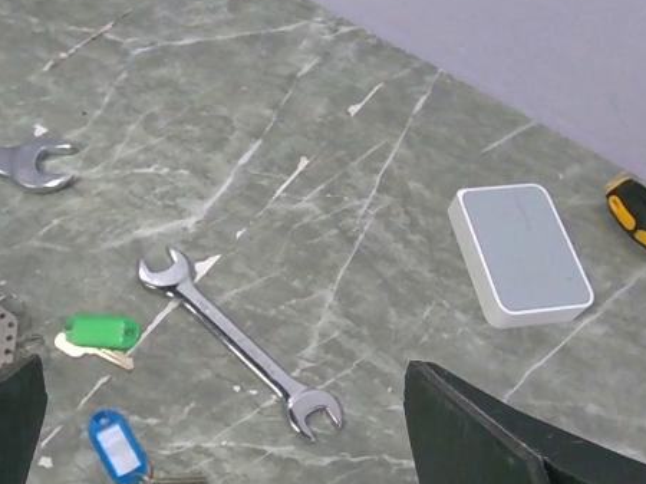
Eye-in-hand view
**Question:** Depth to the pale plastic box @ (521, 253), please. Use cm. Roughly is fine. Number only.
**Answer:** 43

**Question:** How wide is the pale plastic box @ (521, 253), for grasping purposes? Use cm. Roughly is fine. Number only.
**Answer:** 8

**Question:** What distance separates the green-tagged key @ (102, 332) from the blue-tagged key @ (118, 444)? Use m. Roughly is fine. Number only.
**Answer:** 0.07

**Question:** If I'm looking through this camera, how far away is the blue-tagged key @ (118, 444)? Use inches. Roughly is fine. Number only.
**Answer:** 15

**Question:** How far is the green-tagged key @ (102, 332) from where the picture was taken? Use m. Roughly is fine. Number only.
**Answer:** 0.40

